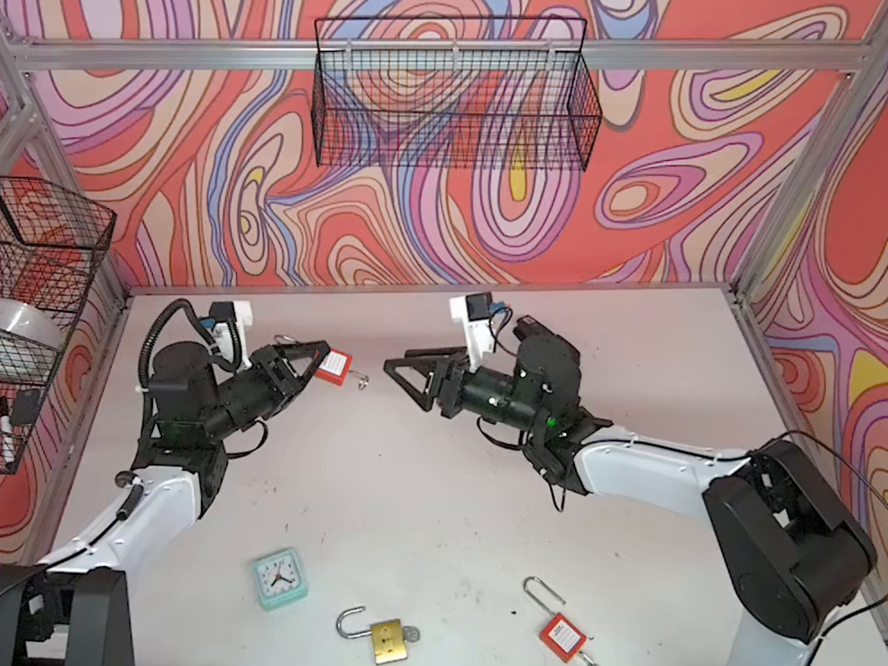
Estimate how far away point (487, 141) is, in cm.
106.1
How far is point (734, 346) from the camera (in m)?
1.17
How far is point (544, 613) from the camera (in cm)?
85.0
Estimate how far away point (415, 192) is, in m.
1.13
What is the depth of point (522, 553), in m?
0.92
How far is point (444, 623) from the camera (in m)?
0.85
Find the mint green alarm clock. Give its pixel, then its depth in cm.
(281, 583), 85.6 cm
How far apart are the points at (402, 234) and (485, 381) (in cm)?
50.5
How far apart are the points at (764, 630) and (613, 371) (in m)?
0.63
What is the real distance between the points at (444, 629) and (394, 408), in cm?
34.9
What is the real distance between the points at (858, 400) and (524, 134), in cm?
64.8
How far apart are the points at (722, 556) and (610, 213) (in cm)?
77.7
